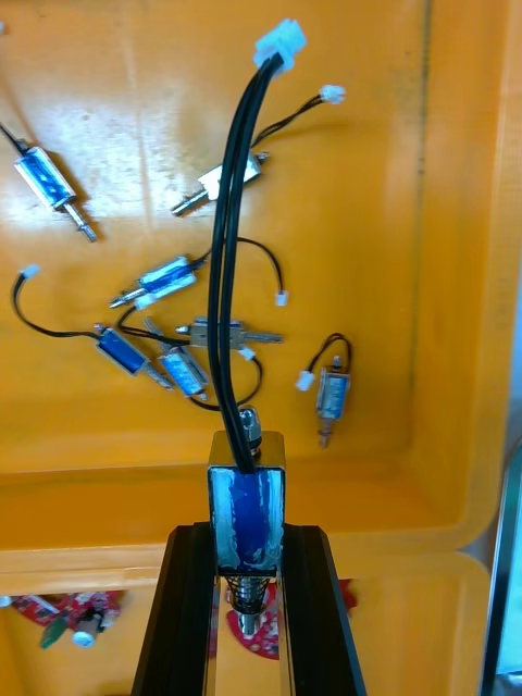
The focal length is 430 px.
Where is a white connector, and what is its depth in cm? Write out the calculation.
Position in the image: (326, 92)
Edge pixels: (320, 94), (345, 94)
Span in the image = 345 − 320 = 25 px
Actual span ≈ 1.3 cm
Depth = focal length × actual span ÷ span in the image = 430 × 1.3 ÷ 25 = 22.4 cm
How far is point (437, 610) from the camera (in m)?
0.256
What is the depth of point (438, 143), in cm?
21.7
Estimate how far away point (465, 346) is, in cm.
20.2
